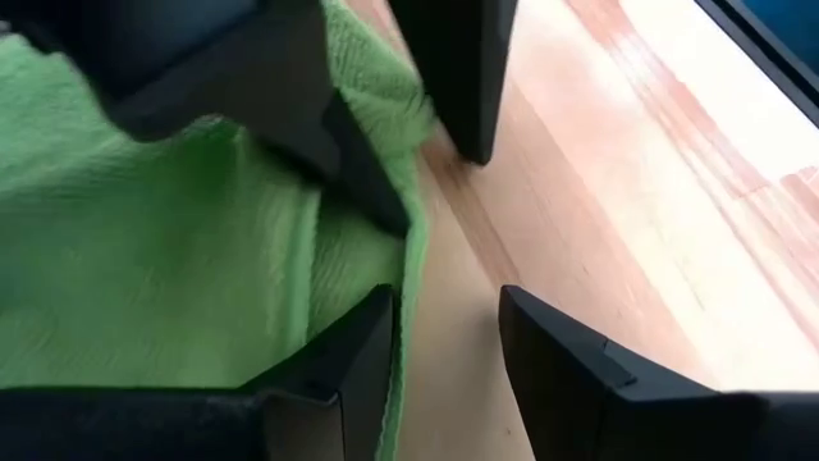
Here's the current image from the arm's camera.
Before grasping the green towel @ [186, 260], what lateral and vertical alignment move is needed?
68 millimetres left, 13 millimetres up

